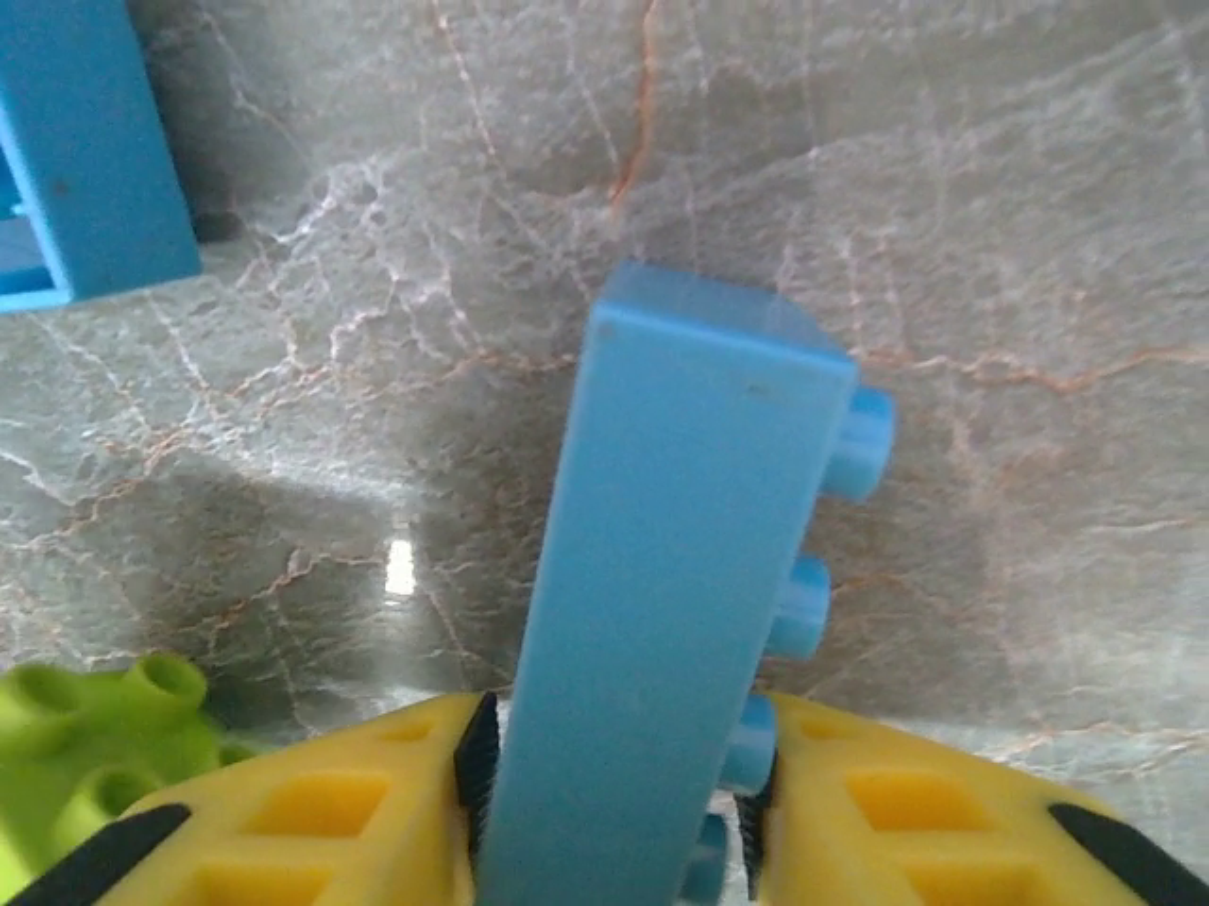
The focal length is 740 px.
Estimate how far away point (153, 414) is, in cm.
9.1
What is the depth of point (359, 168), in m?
0.08
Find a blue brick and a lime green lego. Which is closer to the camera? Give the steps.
Blue brick: pixel (720, 410), depth ≈ 5.6 cm
Lime green lego: pixel (89, 740), depth ≈ 8.3 cm
Compare the depths: 5.6 < 8.3
Closer: blue brick
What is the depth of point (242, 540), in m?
0.10
